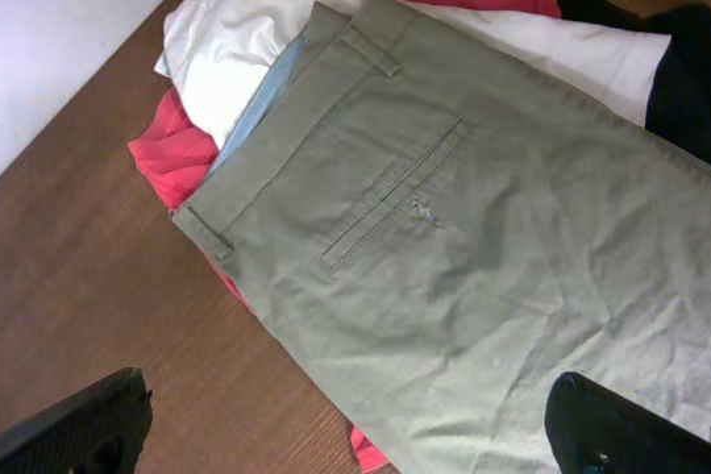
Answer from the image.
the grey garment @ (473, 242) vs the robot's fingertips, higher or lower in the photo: Higher.
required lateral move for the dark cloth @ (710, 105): Right.
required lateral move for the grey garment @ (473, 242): Right.
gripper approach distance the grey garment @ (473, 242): 17 cm.
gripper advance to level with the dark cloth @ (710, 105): 21 cm.
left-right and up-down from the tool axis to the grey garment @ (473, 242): 8 cm to the right, 4 cm down.
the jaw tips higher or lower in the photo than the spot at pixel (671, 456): Higher.
